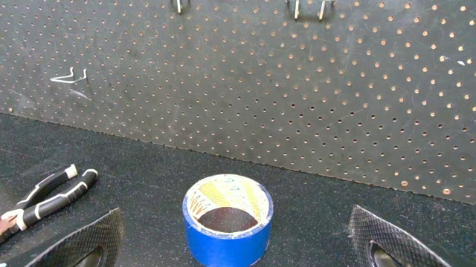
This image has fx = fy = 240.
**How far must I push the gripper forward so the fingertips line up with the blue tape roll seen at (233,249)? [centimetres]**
The blue tape roll is 7.4 cm ahead.

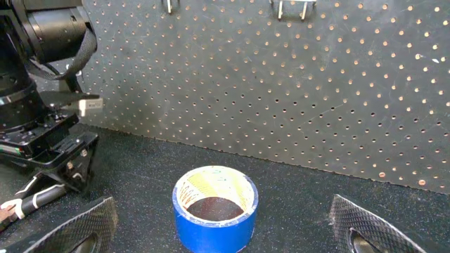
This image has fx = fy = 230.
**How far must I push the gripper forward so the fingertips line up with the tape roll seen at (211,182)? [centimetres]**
The tape roll is 15.6 cm ahead.

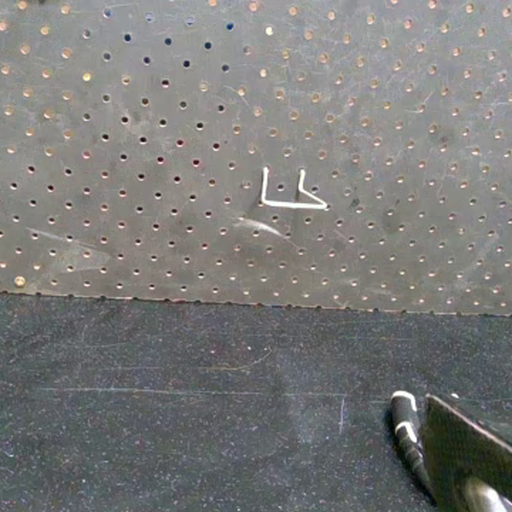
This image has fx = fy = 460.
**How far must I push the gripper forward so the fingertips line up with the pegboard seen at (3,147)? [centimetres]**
The pegboard is 23.8 cm ahead.

